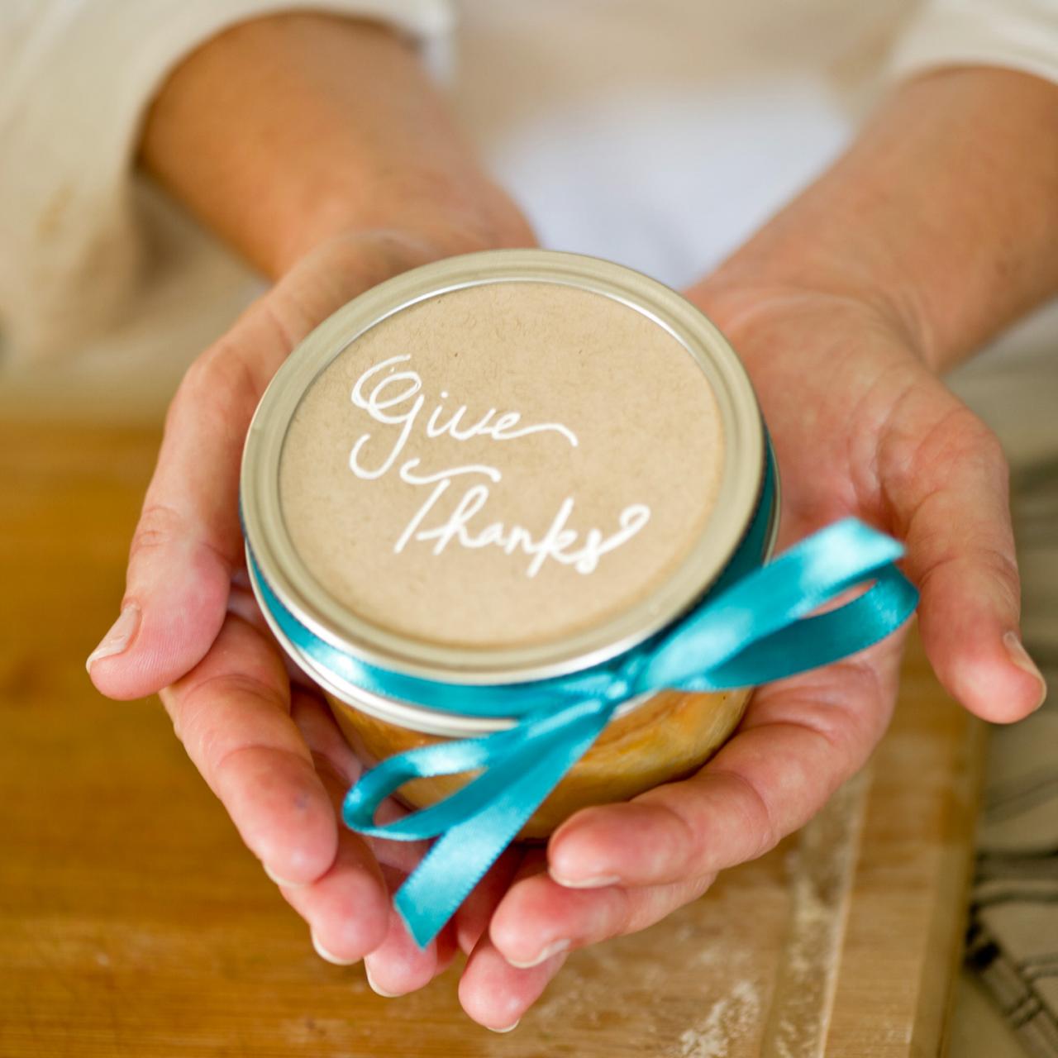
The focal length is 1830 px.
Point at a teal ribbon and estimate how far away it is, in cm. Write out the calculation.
Pixel: (589, 698)
Opposite edges: (346, 820), (902, 550)
Apparent span = sqrt((902 - 346)**2 + (820 - 550)**2) = 618 px
Physical span ~ 10.0 cm
Distance = focal length * physical span / apparent span = 1830 * 10.0 / 618 = 29.6 cm
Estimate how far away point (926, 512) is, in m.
0.32
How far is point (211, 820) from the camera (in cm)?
38.0
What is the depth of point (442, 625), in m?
0.30
